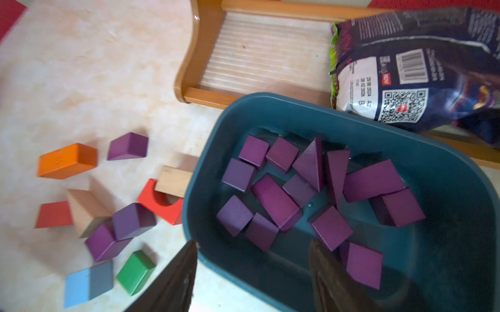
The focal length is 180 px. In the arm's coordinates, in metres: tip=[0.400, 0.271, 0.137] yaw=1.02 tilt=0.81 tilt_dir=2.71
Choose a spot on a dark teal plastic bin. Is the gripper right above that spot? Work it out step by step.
Dark teal plastic bin: at (440, 272)
Going straight down, the gripper lands at: (263, 232)
Offset right in the picture: about 0.155 m
Offset up in the picture: about -0.025 m
Picture right, in the arm's axes = (cos(yaw), sin(yaw)) = (cos(1.02), sin(1.02)) = (0.523, 0.852)
Picture up, in the arm's axes = (-sin(yaw), cos(yaw)) = (-0.852, 0.523)
Move = offset right * picture right + offset up * picture up = 0.155 * (0.523, 0.852) + (-0.025) * (-0.852, 0.523) = (0.102, 0.119) m
New position = tip + move = (0.400, 0.271) + (0.102, 0.119) = (0.502, 0.390) m
Distance to move = sqrt(0.102^2 + 0.119^2) = 0.157 m
Lined up (within 0.02 m)? 0.157 >= 0.02, so no
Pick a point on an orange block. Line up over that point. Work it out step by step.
Orange block: at (73, 159)
Going straight down, the gripper lands at: (263, 232)
Offset right in the picture: about -0.253 m
Offset up in the picture: about 0.079 m
Picture right, in the arm's axes = (cos(yaw), sin(yaw)) = (cos(1.02), sin(1.02)) = (0.523, 0.852)
Picture up, in the arm's axes = (-sin(yaw), cos(yaw)) = (-0.852, 0.523)
Move = offset right * picture right + offset up * picture up = -0.253 * (0.523, 0.852) + 0.079 * (-0.852, 0.523) = (-0.200, -0.174) m
New position = tip + move = (0.400, 0.271) + (-0.200, -0.174) = (0.200, 0.097) m
Distance to move = sqrt((-0.200)^2 + (-0.174)^2) = 0.265 m
Already lined up (within 0.02 m)? 0.265 >= 0.02, so no
